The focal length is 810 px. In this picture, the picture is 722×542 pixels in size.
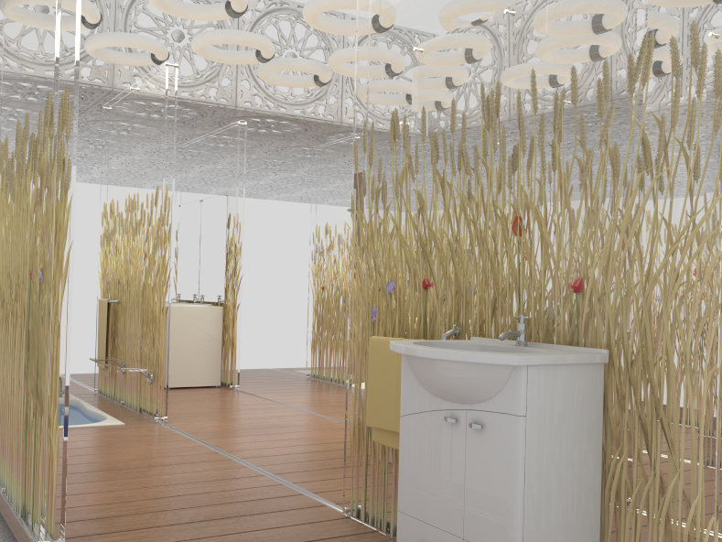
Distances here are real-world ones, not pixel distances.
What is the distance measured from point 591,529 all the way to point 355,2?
4416mm

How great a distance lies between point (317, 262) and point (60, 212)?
603 cm

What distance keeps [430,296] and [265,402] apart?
425 cm

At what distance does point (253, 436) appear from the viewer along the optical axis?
538 cm

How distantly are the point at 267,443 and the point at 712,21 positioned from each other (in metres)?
3.82

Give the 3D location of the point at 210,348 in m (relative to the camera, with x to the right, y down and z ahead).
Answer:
(-1.47, 0.76, 7.93)

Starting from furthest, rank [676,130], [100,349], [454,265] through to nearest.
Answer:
1. [100,349]
2. [454,265]
3. [676,130]

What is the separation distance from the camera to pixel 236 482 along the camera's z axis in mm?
4069

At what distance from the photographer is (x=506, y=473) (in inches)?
86.9

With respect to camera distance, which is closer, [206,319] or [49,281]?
[49,281]

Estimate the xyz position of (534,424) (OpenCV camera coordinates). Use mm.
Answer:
(469, 414, 2189)

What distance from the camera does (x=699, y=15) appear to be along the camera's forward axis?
2111 millimetres

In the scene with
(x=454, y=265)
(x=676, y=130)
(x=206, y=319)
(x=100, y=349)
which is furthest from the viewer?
(x=206, y=319)

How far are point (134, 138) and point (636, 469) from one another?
5.23 metres

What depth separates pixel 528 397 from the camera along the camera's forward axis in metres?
2.18

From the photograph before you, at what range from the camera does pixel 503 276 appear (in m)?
2.70

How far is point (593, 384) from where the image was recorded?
90.9 inches

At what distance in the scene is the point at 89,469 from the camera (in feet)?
14.0

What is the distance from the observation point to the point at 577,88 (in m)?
2.46

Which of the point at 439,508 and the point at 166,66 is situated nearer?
the point at 439,508

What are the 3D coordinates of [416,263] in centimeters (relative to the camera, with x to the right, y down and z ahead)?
(21, -3, 313)

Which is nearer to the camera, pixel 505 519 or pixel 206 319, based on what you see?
pixel 505 519

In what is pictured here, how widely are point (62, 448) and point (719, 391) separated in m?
2.22
